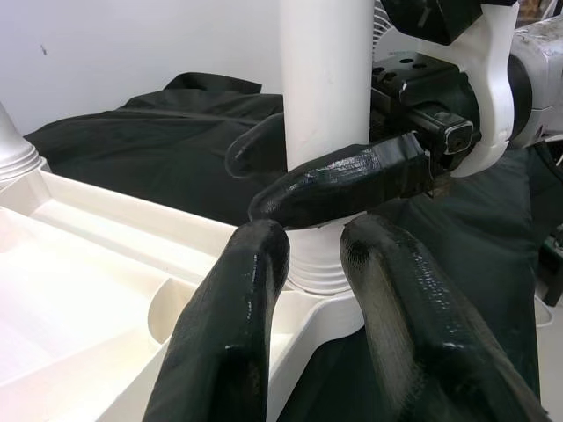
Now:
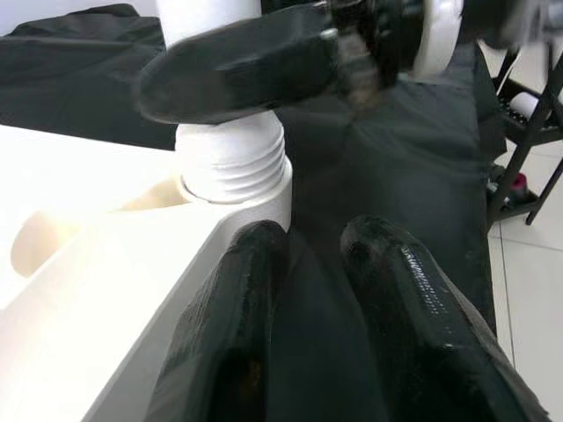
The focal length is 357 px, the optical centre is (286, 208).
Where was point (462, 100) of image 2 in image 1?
[515, 179]
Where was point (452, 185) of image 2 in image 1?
[500, 263]
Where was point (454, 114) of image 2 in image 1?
[506, 193]
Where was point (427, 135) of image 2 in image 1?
[478, 213]
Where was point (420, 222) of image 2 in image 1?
[467, 297]
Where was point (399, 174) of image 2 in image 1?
[450, 249]
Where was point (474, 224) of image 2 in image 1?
[520, 302]
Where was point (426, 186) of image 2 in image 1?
[474, 263]
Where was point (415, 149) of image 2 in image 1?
[466, 225]
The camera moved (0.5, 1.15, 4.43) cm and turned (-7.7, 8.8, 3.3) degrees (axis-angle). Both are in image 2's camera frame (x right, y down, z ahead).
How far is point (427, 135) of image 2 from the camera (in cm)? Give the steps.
Match in image 1: (478, 213)
Lens distortion: small
Without the rotation = (478, 213) rotated by (7.7, -8.8, -3.3) degrees = (412, 157)
Parallax in y = 157 - 135 = 22 px
Pixels from centre = 157 - 208 = -51 px
Depth = (focal length * move down - pixels from centre * move ahead) / parallax = (357 * 1.15 - (-51) * 4.43) / 22 = (410.55 - (-225.93)) / 22 = 636.48 / 22 = 28.9 cm
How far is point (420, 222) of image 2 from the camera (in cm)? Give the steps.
Match in image 1: (467, 297)
Lens distortion: small
Without the rotation = (467, 297) rotated by (7.7, -8.8, -3.3) degrees = (403, 235)
Parallax in x = 403 - 420 = -17 px
Pixels from centre = 403 - 286 = 117 px
Depth = (focal length * move right - pixels from centre * move ahead) / parallax = (357 * 0.5 - 117 * 4.43) / (-17) = (178.5 - 518.31) / (-17) = -339.81 / (-17) = 20.0 cm
